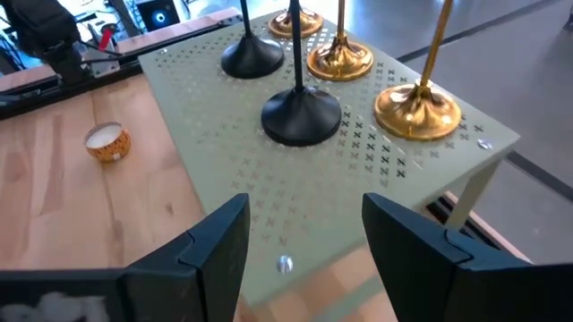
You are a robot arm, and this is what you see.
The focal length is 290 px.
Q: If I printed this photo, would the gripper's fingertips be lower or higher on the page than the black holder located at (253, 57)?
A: lower
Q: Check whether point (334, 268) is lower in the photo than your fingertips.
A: yes
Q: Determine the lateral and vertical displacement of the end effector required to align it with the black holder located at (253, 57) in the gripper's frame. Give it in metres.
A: left: 0.043 / up: 0.049
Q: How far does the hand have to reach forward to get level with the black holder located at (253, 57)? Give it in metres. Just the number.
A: 0.217
